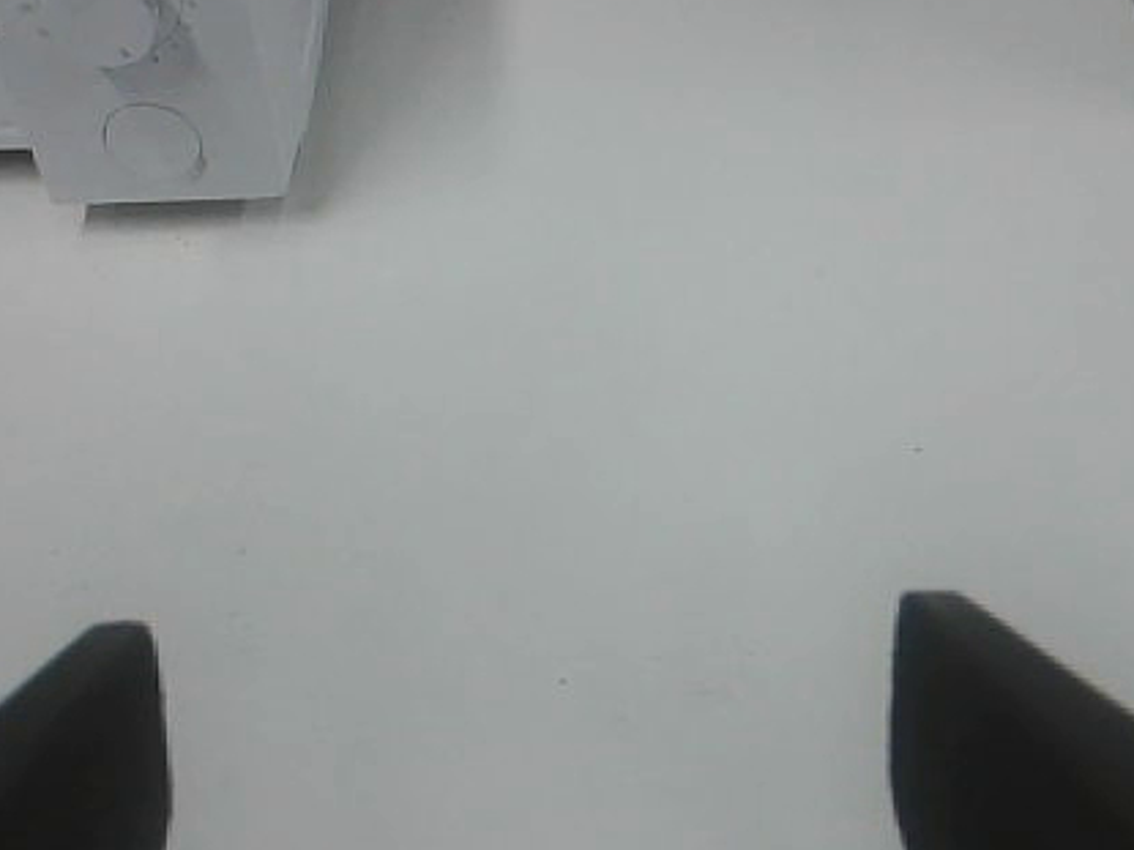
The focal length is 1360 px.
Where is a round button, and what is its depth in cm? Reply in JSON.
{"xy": [154, 140], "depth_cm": 49.3}
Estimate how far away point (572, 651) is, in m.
0.381
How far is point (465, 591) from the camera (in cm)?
39.5
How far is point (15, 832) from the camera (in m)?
0.086
